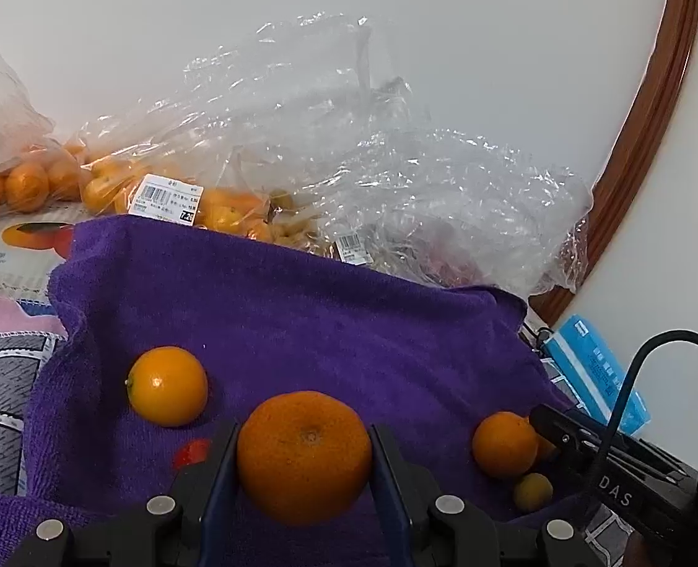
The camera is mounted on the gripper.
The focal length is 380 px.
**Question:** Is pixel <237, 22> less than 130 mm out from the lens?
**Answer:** No

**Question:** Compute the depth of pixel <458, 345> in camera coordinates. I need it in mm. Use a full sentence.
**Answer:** Measured from the camera, pixel <458, 345> is 312 mm away.

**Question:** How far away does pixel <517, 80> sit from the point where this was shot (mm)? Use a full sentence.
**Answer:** The camera is separated from pixel <517, 80> by 418 mm.

